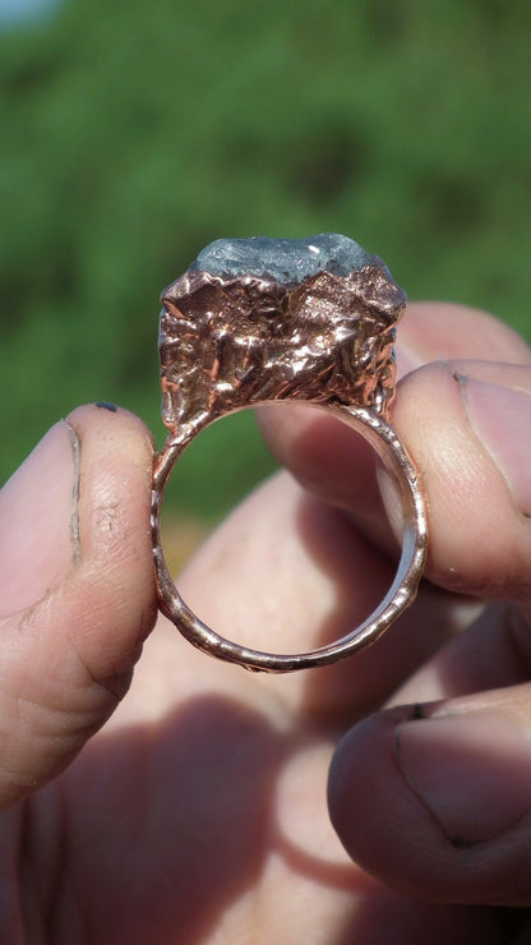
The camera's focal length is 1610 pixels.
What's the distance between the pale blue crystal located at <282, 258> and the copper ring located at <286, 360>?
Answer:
roughly 0.8 cm
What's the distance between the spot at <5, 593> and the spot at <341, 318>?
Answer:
roughly 3.2 cm
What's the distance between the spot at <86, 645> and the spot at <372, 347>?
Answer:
roughly 3.1 cm
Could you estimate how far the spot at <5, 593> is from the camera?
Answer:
roughly 11.3 cm
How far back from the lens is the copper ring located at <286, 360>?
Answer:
roughly 12.2 cm
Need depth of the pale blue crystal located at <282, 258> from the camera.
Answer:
roughly 12.0 cm
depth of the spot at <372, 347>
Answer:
roughly 12.2 cm
